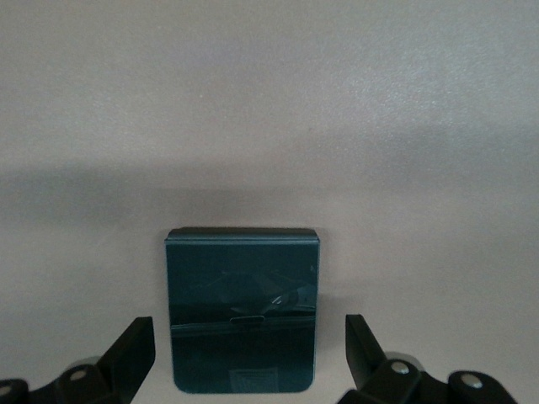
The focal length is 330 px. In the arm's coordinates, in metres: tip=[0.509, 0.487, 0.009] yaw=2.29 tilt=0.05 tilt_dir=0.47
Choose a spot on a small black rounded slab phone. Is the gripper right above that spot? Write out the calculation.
Small black rounded slab phone: at (242, 307)
Spot straight below the gripper: (250, 321)
Error right in the image ≈ -0.003 m
Error up in the image ≈ 0.012 m
Image right, in the arm's axes = (cos(yaw), sin(yaw)) = (cos(2.29), sin(2.29)) = (-0.659, 0.752)
Image up, in the arm's axes = (-sin(yaw), cos(yaw)) = (-0.752, -0.659)
Move = error right * image right + error up * image up = -0.003 * (-0.659, 0.752) + 0.012 * (-0.752, -0.659) = (-0.007, -0.010) m
New position = tip + move = (0.509, 0.487) + (-0.007, -0.010) = (0.502, 0.477) m
Length of the move = sqrt((-0.007)^2 + (-0.010)^2) = 0.012 m
Lined up (within 0.02 m)? 0.012 < 0.02, so yes
